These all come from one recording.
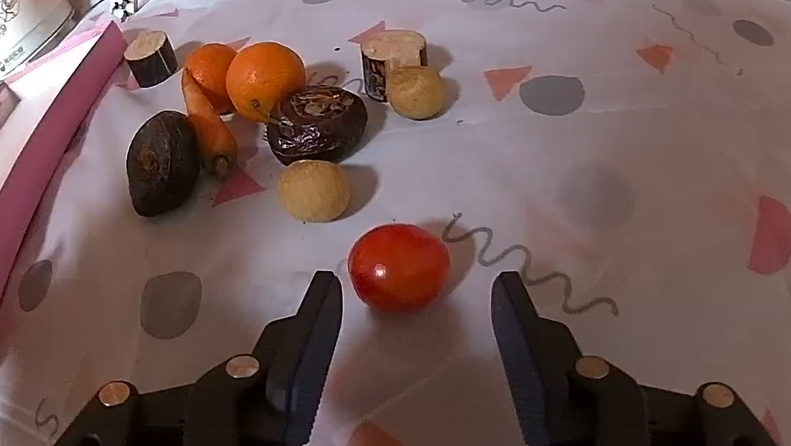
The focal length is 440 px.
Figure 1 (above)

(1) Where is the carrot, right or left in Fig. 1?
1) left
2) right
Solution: 1
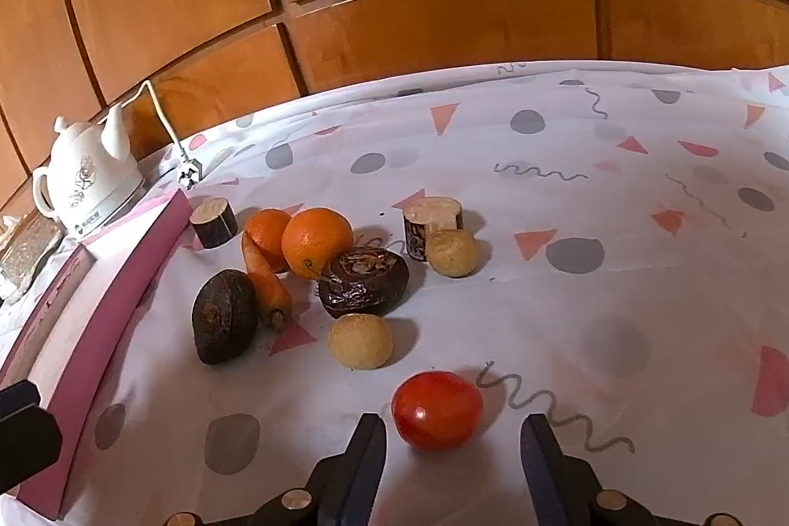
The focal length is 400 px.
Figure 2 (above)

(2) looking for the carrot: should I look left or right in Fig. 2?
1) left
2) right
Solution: 1
